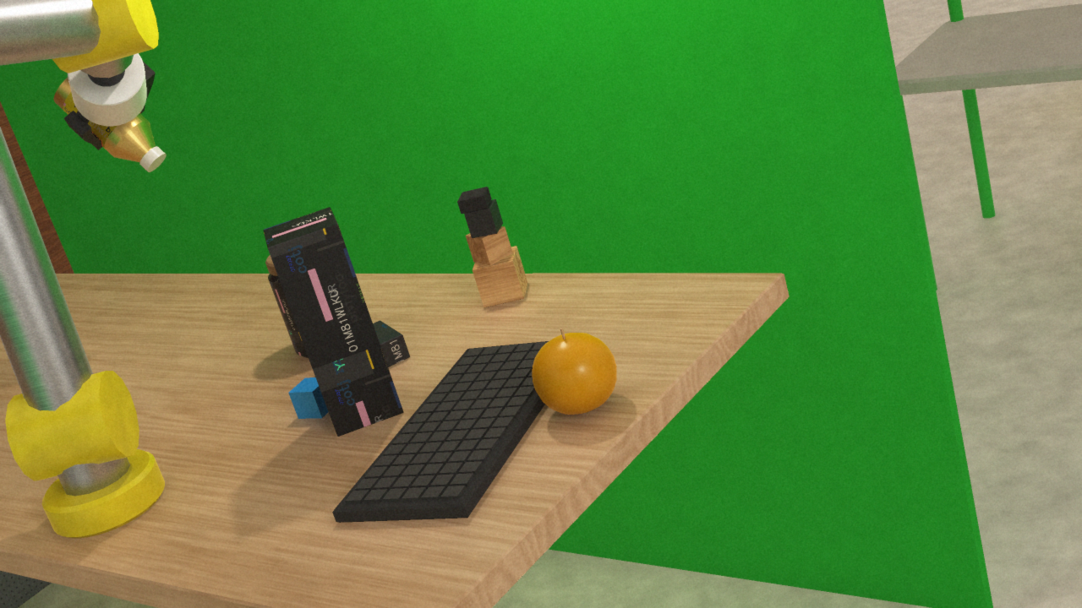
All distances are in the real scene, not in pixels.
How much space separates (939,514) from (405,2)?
102.7 centimetres

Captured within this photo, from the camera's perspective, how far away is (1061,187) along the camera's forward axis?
318.7 centimetres

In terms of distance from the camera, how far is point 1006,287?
279.5cm

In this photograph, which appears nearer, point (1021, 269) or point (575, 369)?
point (575, 369)

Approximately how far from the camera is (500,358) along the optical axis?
1389 mm

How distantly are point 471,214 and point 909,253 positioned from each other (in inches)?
21.96

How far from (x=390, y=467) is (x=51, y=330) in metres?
0.342

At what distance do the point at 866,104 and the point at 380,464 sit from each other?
0.768 meters

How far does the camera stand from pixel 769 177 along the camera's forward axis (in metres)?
1.772

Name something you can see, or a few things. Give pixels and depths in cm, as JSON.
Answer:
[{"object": "keyboard", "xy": [451, 441], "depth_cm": 125.1}, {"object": "cube", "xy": [484, 220], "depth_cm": 154.2}]

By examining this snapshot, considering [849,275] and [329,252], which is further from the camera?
[849,275]

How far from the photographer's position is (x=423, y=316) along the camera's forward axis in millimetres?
1605

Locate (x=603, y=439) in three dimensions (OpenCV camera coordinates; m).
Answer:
(0.055, 0.118, 1.209)

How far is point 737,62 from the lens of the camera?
5.645 feet

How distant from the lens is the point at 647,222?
1.916m

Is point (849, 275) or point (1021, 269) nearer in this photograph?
point (849, 275)

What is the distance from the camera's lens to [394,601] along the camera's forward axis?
1.061 meters

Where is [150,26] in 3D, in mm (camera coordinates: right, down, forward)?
(-399, -284, 1420)
